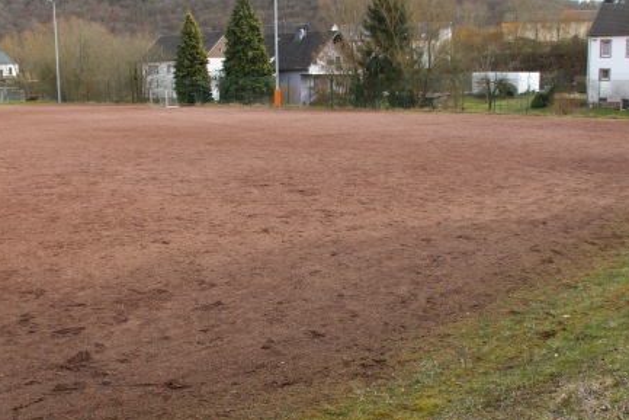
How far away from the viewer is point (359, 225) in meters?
11.2

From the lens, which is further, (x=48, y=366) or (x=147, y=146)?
(x=147, y=146)

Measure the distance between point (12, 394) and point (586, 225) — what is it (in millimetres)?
8433

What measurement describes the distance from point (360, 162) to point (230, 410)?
1401 cm

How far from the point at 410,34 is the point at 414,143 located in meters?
22.9

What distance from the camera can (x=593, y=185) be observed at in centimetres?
1478

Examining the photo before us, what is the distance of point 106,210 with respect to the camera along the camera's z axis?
12629mm

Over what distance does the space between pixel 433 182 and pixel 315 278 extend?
24.1 feet

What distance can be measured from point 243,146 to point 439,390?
18.5 meters

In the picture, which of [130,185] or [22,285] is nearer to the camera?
[22,285]

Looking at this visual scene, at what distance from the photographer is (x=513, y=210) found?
12.3 meters

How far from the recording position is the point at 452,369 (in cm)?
562

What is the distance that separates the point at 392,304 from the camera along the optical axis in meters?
7.54

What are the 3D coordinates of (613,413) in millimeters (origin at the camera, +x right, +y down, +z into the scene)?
(1671, 1135, 4157)

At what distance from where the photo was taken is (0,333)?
22.3 feet

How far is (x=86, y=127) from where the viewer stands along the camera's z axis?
109ft

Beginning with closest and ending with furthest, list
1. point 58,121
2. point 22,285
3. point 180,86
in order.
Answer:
1. point 22,285
2. point 58,121
3. point 180,86

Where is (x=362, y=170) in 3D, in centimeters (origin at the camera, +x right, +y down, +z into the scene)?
(112, -92, 1719)

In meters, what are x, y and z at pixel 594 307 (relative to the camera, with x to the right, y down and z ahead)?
(2.61, 0.90, 6.90)

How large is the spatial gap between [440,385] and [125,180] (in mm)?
11827

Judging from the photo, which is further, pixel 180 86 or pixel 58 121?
pixel 180 86

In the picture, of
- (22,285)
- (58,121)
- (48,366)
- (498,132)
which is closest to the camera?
(48,366)

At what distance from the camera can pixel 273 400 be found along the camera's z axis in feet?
17.4
